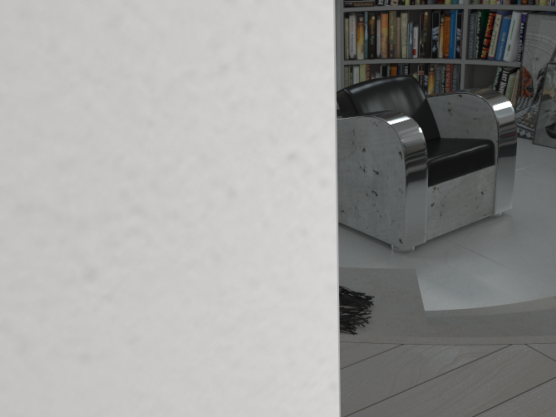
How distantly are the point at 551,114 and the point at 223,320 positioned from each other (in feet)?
17.0

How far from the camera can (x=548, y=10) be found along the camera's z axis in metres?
5.05

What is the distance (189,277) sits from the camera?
11.2 inches

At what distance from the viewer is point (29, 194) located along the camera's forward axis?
243mm

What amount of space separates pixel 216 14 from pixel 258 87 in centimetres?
3

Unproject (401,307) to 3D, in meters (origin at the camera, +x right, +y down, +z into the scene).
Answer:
(0.35, 0.28, 2.08)

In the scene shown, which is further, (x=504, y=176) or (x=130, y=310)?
(x=504, y=176)

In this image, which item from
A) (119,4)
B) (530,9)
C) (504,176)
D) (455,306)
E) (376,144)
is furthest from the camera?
(530,9)

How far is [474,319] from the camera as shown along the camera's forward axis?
2342mm

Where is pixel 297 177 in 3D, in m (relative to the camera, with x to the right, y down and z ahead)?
(0.01, -0.01, 0.30)

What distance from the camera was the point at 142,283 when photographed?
0.28 meters

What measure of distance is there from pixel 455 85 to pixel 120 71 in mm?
5630

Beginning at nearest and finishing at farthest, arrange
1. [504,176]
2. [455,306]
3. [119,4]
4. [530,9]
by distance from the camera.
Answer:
[119,4] → [455,306] → [504,176] → [530,9]

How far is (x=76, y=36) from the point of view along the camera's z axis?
0.78ft

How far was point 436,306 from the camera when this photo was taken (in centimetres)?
313

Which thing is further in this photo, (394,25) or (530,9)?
(394,25)

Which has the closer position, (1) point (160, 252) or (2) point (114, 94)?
(2) point (114, 94)

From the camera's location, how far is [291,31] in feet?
0.91

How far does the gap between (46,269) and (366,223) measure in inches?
140

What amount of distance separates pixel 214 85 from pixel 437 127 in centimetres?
396

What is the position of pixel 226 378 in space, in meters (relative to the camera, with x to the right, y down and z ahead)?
(-0.02, 0.07, 0.31)

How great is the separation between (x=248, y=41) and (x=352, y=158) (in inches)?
137

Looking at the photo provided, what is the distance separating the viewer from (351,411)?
137cm
